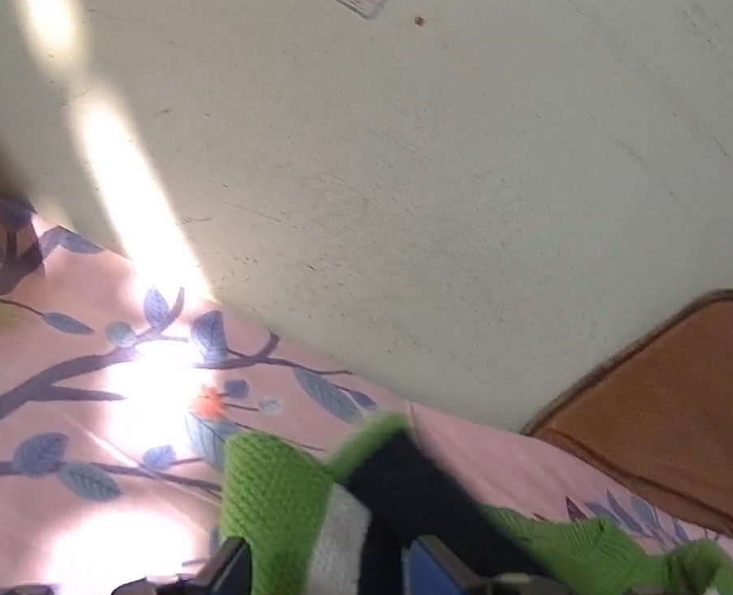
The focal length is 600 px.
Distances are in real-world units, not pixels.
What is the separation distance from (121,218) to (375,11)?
185mm

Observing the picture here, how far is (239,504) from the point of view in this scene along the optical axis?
0.653 feet

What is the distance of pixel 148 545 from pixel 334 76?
25.4 centimetres

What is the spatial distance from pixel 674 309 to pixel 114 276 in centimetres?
39.3

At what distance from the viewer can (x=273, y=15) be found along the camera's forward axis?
0.298 meters

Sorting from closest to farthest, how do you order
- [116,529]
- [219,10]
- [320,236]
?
[116,529], [219,10], [320,236]

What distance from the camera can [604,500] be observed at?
428 millimetres

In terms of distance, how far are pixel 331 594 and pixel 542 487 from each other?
24.7 centimetres

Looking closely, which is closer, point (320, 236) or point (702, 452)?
point (320, 236)

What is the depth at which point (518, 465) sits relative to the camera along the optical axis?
0.399 meters

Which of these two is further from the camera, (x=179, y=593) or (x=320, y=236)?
(x=320, y=236)

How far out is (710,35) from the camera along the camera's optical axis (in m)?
0.334

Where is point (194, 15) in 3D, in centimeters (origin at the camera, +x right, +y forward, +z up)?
(-8.8, 29.0, 15.5)

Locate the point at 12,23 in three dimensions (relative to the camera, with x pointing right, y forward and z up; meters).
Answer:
(-0.189, 0.267, 0.163)

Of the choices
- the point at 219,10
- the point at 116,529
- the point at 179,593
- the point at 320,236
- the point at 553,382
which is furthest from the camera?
the point at 553,382

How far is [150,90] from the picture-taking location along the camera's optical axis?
11.94 inches

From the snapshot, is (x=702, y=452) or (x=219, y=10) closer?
(x=219, y=10)

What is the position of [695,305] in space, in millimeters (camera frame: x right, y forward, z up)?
(257, 423, 4)

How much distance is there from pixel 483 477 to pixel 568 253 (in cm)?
15.9

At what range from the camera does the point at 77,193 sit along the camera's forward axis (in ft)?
1.048

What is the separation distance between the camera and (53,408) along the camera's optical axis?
213 millimetres

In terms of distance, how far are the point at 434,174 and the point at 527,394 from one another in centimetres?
18.7

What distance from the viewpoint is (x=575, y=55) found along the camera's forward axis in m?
0.332
